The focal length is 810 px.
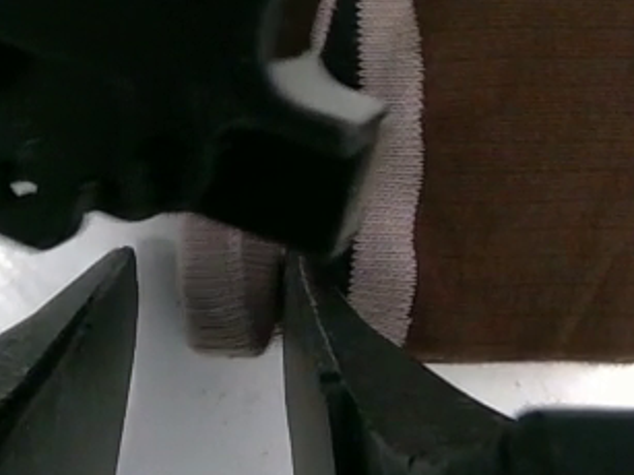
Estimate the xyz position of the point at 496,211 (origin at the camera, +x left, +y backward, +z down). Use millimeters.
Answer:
(-35, -164, -5)

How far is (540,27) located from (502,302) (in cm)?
5.5

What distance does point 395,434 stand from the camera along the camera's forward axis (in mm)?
71

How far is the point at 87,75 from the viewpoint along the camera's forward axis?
0.048m

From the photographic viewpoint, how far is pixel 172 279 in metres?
0.159

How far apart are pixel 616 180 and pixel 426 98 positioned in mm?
42

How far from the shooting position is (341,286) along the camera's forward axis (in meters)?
0.156

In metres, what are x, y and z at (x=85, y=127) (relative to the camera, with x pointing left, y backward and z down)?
(0.015, -0.050, -0.007)

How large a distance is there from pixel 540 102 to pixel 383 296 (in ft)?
0.163

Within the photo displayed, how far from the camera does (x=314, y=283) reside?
0.126m

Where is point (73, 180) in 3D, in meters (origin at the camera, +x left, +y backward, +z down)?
(0.016, -0.053, -0.004)

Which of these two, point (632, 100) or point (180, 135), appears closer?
point (180, 135)

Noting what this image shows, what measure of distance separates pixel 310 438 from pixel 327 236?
5.2cm

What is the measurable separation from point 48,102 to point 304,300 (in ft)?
0.236

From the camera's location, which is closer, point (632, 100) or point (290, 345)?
point (290, 345)

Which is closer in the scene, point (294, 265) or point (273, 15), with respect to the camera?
point (273, 15)

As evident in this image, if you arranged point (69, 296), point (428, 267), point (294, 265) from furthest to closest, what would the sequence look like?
1. point (428, 267)
2. point (294, 265)
3. point (69, 296)

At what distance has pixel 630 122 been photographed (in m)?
0.167

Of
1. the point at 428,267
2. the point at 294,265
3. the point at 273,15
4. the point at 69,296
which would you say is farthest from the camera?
the point at 428,267

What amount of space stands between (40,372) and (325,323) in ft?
0.121

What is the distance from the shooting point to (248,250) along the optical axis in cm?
14.8

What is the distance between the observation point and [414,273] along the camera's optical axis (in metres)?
0.159

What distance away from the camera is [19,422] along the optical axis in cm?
7.5
